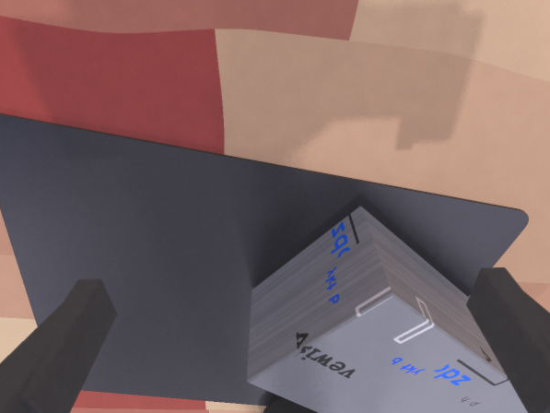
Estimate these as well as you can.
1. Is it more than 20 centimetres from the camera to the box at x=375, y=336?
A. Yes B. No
B
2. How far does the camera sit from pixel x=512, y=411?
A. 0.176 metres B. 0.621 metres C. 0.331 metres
A
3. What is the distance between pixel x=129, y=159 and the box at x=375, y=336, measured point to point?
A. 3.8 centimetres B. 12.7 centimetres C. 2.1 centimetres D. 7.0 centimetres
B
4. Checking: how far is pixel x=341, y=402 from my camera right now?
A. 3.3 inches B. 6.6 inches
B
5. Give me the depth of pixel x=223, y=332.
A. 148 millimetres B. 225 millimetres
B
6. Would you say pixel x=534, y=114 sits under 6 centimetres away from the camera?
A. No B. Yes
A
